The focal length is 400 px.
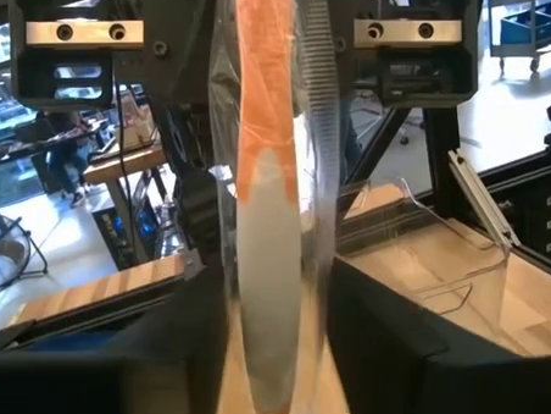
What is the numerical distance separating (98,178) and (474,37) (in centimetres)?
179.2

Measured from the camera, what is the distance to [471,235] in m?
0.57

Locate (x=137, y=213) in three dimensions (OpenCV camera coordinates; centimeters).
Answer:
(-71.4, 3.1, 198.2)

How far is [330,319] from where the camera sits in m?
0.10

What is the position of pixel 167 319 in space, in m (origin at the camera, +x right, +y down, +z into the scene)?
(-0.019, 0.019, 0.067)

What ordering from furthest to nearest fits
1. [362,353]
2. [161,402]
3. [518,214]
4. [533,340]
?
[518,214] → [533,340] → [362,353] → [161,402]

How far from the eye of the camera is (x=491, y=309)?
0.44 m

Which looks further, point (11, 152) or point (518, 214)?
point (11, 152)

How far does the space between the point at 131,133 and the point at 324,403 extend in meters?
1.87

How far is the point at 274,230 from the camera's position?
0.268 ft

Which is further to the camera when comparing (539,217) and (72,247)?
(72,247)

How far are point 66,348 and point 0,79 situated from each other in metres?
4.05

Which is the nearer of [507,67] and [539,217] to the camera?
[539,217]

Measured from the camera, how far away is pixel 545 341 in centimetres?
38.8

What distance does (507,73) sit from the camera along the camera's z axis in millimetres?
4075

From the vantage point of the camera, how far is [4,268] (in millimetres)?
2832

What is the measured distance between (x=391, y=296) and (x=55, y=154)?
13.249ft

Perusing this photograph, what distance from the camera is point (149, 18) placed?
13.9 cm

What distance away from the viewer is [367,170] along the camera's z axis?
1.872ft

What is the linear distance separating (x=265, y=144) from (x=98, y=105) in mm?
102

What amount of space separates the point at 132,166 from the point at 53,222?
271.3 centimetres

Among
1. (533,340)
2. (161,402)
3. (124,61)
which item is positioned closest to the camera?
(161,402)

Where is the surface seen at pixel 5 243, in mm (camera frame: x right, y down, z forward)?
(-2097, 284, 2889)
